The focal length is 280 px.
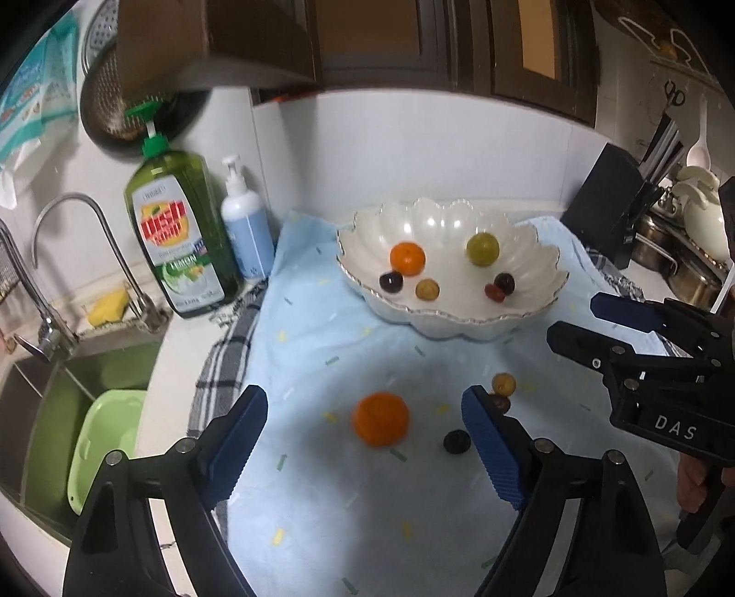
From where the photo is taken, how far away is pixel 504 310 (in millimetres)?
307

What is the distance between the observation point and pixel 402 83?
1.308 feet

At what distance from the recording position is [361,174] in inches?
15.35

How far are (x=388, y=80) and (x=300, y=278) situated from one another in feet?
1.330

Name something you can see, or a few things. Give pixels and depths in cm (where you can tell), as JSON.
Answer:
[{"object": "blue cloth", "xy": [321, 358], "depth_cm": 28.0}, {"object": "bowl", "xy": [453, 316]}]

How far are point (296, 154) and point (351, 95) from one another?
0.378 ft

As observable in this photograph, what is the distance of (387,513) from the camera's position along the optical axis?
0.168 meters

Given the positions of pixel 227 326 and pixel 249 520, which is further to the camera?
pixel 227 326

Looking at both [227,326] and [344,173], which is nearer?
[227,326]

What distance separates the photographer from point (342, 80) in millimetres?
380

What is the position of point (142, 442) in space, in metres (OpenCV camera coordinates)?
(-0.236, 0.139, 0.206)

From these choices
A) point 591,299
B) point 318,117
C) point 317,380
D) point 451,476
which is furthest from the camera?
point 318,117

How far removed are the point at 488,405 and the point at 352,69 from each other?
1.839ft

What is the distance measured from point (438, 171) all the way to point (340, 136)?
0.168 m

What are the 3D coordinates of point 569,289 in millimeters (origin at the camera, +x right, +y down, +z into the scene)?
(309, -34, 342)

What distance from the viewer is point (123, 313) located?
37.2 cm

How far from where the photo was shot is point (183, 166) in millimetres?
238

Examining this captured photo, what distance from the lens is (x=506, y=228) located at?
376mm
